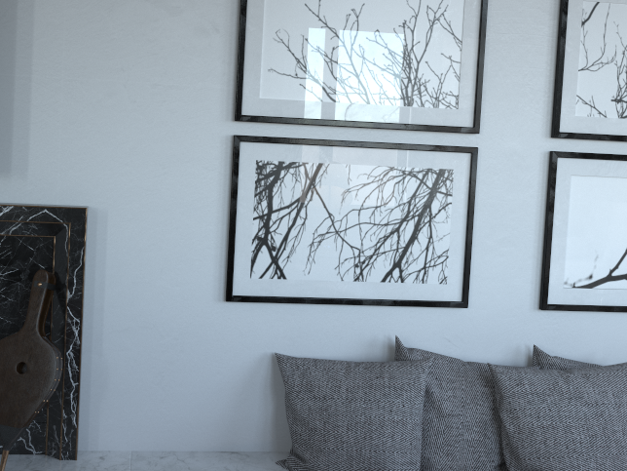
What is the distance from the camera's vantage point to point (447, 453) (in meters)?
2.69

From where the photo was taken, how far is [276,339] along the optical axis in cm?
277

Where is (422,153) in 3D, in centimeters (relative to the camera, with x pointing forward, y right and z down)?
(278, 35, -26)

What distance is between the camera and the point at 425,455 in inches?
106

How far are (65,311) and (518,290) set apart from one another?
1.46 m

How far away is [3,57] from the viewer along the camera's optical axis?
2507 mm

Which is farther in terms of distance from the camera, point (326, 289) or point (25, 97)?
point (326, 289)

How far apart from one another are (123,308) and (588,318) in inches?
60.4

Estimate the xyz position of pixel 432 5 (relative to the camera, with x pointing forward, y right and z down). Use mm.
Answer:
(2719, 377, -727)

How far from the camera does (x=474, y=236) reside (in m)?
2.86

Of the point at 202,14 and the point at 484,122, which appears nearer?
the point at 202,14

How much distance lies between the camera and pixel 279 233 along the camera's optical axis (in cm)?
272

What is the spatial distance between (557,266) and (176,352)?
4.17 ft

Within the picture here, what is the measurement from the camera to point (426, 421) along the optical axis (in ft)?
8.91

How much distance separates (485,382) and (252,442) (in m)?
0.76

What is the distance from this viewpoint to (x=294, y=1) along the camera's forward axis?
8.65 feet

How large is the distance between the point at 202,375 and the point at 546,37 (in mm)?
1553

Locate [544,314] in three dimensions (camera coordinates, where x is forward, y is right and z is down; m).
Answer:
(2.94, 0.76, 0.26)

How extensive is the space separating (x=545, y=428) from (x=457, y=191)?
0.76 m

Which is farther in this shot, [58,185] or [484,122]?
[484,122]

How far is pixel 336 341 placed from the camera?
9.23 feet
